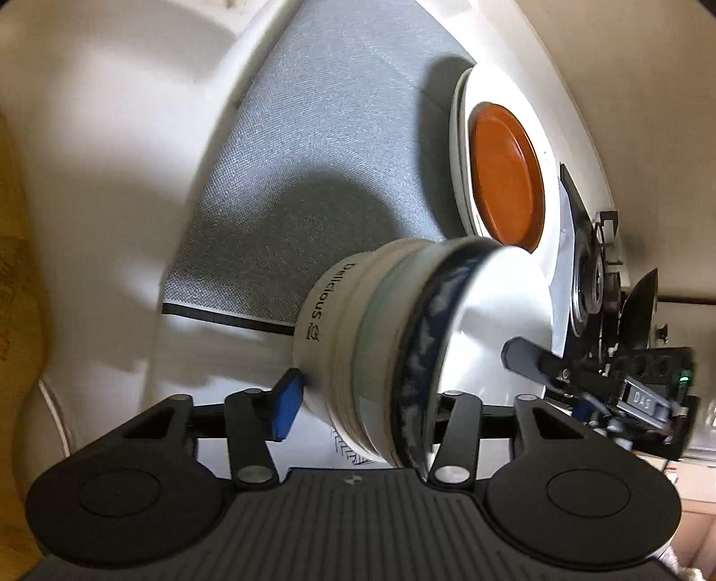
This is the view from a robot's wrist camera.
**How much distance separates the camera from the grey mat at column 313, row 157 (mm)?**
Roughly 165 millimetres

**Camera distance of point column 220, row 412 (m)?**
Roughly 0.093 metres

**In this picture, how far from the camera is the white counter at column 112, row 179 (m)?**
Roughly 0.108 metres

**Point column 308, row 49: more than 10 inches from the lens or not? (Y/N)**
N

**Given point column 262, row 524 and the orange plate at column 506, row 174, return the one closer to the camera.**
Point column 262, row 524

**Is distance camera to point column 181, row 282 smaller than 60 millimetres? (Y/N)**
N

